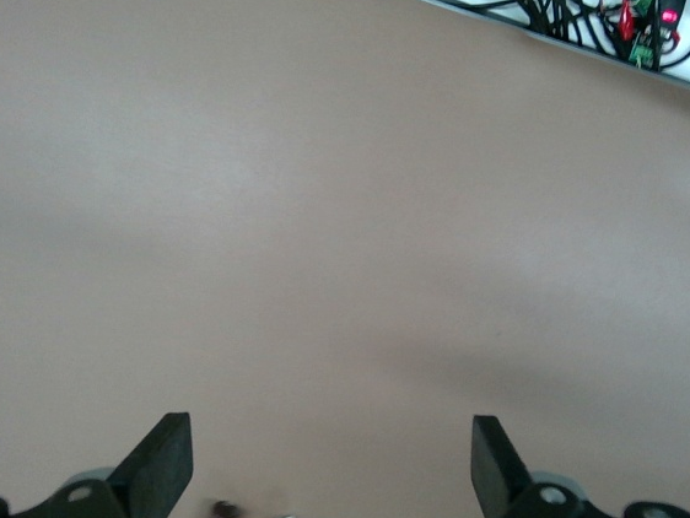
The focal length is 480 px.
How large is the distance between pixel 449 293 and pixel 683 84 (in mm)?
333

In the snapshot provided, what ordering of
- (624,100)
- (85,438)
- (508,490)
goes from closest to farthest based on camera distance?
(508,490)
(624,100)
(85,438)

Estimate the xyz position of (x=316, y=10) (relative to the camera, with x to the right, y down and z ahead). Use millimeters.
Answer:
(-29, -256, 490)

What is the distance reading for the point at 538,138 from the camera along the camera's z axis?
0.50 meters

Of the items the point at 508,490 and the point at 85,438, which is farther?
the point at 85,438

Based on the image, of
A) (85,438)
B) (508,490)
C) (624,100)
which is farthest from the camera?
(85,438)

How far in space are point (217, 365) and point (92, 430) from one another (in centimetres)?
15.7

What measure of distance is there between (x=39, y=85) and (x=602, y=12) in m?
0.59

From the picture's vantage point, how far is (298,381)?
518mm

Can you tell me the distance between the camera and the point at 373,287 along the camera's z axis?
50.9 centimetres

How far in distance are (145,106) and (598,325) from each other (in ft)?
1.76

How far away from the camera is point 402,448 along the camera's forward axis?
52.2 centimetres

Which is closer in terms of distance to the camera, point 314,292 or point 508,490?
point 508,490

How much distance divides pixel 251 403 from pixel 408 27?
43.2 centimetres

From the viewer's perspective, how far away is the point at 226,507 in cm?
52.5

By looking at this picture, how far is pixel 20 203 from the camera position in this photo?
1.668 ft

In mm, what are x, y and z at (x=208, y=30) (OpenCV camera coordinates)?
(-141, -236, 493)

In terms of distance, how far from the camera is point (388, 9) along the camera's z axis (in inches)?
19.25

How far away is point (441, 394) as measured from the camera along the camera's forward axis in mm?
516

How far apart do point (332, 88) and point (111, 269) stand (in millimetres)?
302

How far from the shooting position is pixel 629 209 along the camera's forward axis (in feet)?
1.64

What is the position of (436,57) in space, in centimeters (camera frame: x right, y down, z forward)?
(9.5, -21.0, 49.2)

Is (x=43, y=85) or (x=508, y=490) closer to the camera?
(x=508, y=490)
